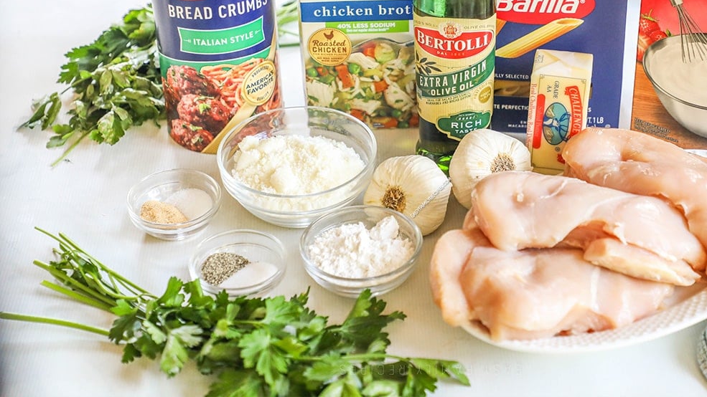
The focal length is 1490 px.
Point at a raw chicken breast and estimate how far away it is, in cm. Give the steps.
Pixel: (534, 289)
Edges: (431, 276), (659, 305)
Span in pixels = sqrt((659 - 431)^2 + (305 - 276)^2) = 230 px
Real span: about 13.6 cm
Distance from the camera = focal length * real span / span in pixels = 1490 * 13.6 / 230 = 88.1 cm
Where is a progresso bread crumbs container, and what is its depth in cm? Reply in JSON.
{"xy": [212, 3], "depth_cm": 99.7}
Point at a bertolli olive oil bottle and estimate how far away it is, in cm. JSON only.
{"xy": [453, 35], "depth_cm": 98.1}
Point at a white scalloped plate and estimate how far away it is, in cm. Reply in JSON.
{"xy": [685, 297], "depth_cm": 90.7}
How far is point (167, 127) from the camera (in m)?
1.095
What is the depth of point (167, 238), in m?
0.986
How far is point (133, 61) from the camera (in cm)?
111.4
